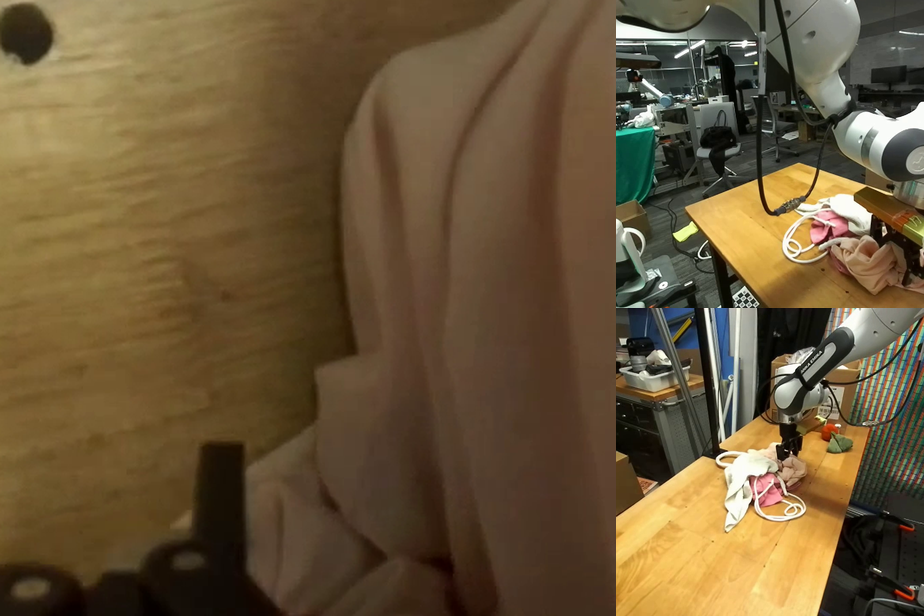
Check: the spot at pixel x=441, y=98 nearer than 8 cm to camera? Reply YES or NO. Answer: NO
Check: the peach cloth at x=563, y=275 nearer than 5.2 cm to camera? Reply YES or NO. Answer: NO
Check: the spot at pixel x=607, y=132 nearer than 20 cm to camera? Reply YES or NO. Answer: YES
